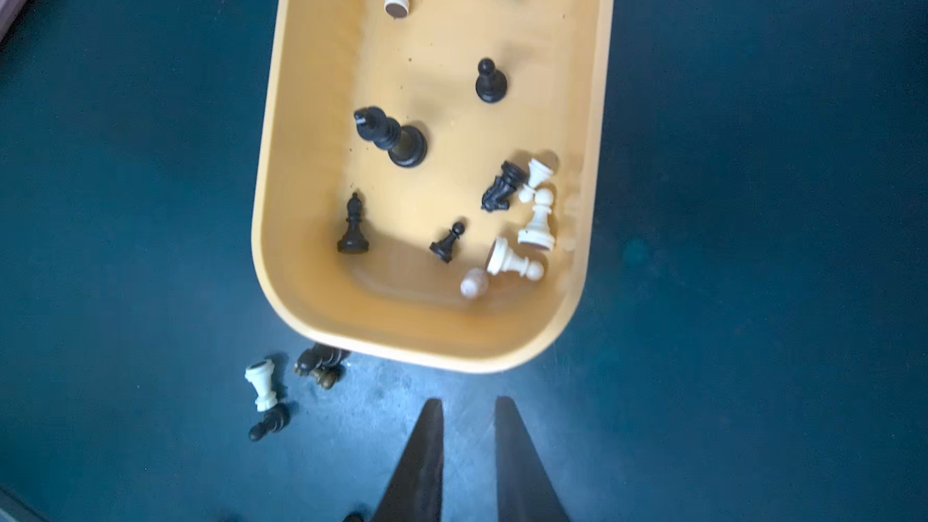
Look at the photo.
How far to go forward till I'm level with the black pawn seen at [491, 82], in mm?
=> roughly 161 mm
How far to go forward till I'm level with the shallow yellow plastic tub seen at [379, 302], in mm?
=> roughly 110 mm
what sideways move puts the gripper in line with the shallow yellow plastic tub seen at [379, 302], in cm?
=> 5 cm left
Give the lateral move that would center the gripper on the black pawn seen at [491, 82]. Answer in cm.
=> 2 cm right
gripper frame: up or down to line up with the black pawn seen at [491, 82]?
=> up
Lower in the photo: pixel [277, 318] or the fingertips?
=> the fingertips
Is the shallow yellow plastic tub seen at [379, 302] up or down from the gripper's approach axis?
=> down
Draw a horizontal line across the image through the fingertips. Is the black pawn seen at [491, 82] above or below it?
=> above
